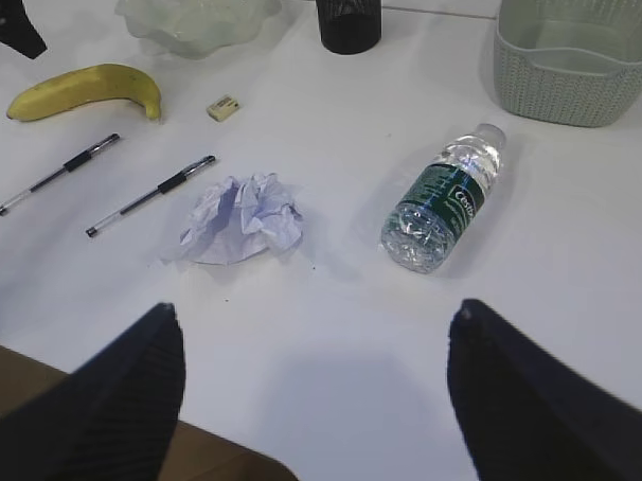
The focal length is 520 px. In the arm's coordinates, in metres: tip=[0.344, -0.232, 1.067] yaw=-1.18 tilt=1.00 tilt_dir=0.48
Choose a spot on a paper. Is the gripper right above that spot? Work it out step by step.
Paper: pixel (220, 220)
Going straight down, the gripper lands at: (364, 466)
Gap right in the picture ≈ -0.115 m
Gap up in the picture ≈ 0.200 m
Picture right, in the arm's axes = (cos(yaw), sin(yaw)) = (cos(-1.18), sin(-1.18)) = (0.381, -0.925)
Picture up, in the arm's axes = (-sin(yaw), cos(yaw)) = (0.925, 0.381)
Move = gap right · picture right + gap up · picture up = -0.115 · (0.381, -0.925) + 0.200 · (0.925, 0.381) = (0.141, 0.183) m
Goal = tip + move = (0.344, -0.232) + (0.141, 0.183) = (0.485, -0.049) m
Length of the move = √(0.141² + 0.183²) = 0.231 m
Lined up (within 0.02 m)? 0.231 ≥ 0.02, so no
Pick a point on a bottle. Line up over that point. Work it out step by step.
Bottle: pixel (434, 213)
Going straight down, the gripper lands at: (364, 466)
Gap right in the picture ≈ 0.072 m
Gap up in the picture ≈ 0.179 m
Picture right, in the arm's axes = (cos(yaw), sin(yaw)) = (cos(-1.18), sin(-1.18)) = (0.381, -0.925)
Picture up, in the arm's axes = (-sin(yaw), cos(yaw)) = (0.925, 0.381)
Move = gap right · picture right + gap up · picture up = 0.072 · (0.381, -0.925) + 0.179 · (0.925, 0.381) = (0.193, 0.002) m
Goal = tip + move = (0.344, -0.232) + (0.193, 0.002) = (0.537, -0.230) m
Length of the move = √(0.193² + 0.002²) = 0.193 m
Already lined up (within 0.02 m)? 0.193 ≥ 0.02, so no
